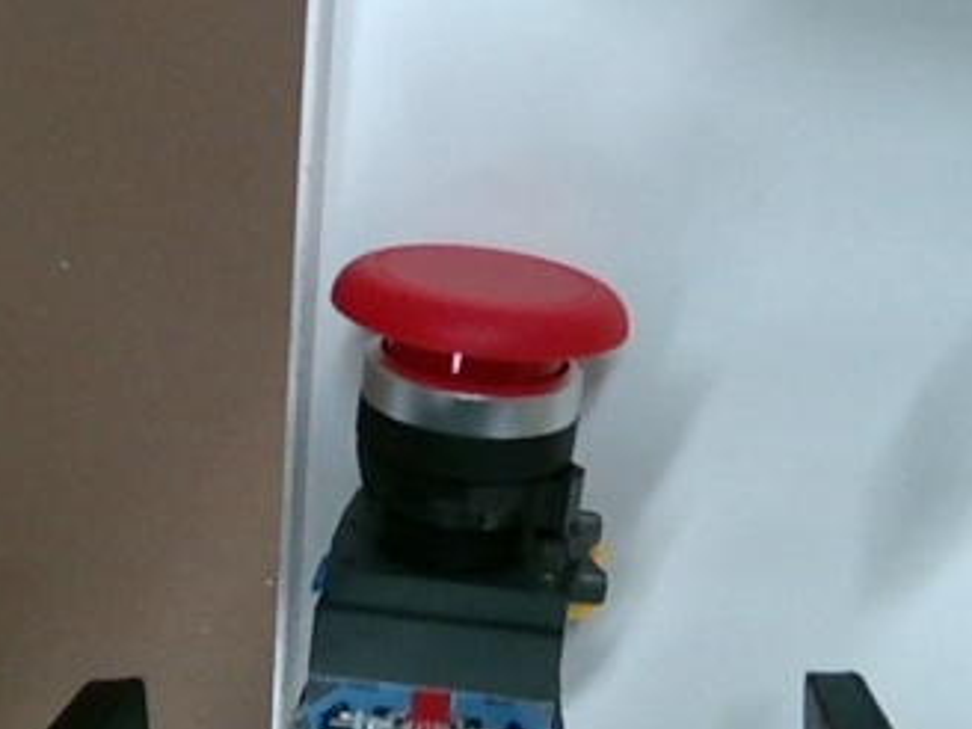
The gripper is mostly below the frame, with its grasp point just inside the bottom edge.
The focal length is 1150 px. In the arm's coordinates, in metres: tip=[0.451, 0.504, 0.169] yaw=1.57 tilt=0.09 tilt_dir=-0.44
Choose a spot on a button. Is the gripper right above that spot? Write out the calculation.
Button: at (460, 517)
Spot straight below the gripper: (511, 493)
Gap right in the picture ~ -0.011 m
Gap up in the picture ~ -0.005 m
Picture right, in the arm's axes = (cos(yaw), sin(yaw)) = (cos(1.57), sin(1.57)) = (0.001, 1.000)
Picture up, in the arm's axes = (-sin(yaw), cos(yaw)) = (-1.000, 0.001)
Move = gap right * picture right + gap up * picture up = -0.011 * (0.001, 1.000) + (-0.005) * (-1.000, 0.001) = (0.005, -0.011) m
Target = tip + move = (0.451, 0.504) + (0.005, -0.011) = (0.456, 0.493) m
Distance to move = sqrt(0.005**2 + (-0.011)**2) = 0.012 m
Lined up (within 0.02 m)? 0.012 < 0.02, so yes
